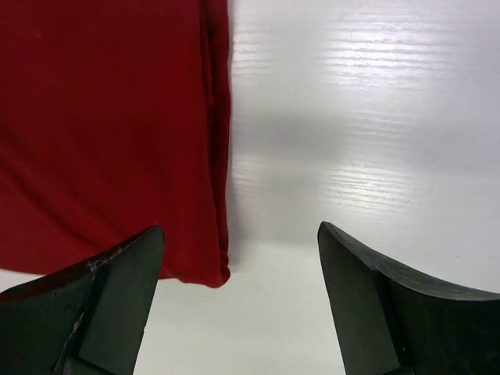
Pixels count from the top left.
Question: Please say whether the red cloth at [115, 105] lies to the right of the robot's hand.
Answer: Nope.

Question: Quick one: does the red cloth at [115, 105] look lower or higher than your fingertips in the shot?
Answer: Higher.

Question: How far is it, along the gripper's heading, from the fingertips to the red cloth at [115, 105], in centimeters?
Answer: 8.4 cm.

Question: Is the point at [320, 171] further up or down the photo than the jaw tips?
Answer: Up.

